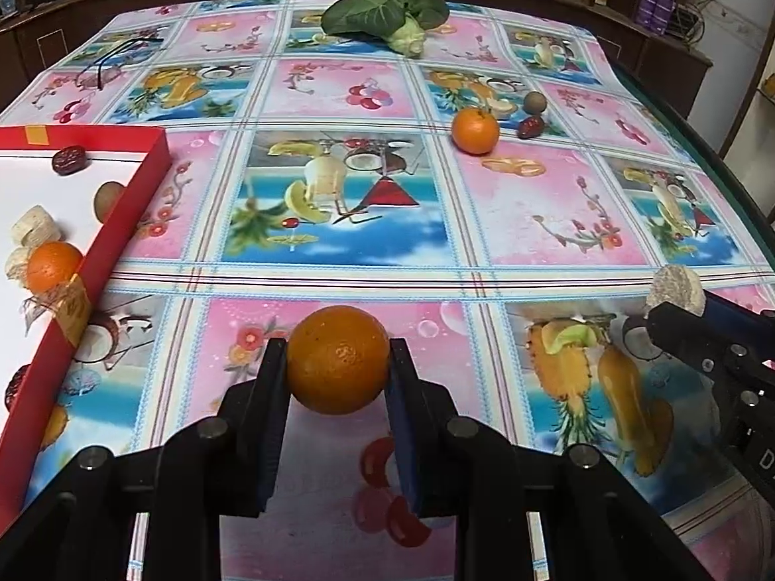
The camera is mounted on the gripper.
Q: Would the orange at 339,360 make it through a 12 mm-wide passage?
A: No.
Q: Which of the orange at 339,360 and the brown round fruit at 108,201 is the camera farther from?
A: The brown round fruit.
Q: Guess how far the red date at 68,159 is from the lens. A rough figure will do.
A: 24 cm.
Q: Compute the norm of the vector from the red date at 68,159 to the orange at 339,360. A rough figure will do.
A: 25 cm.
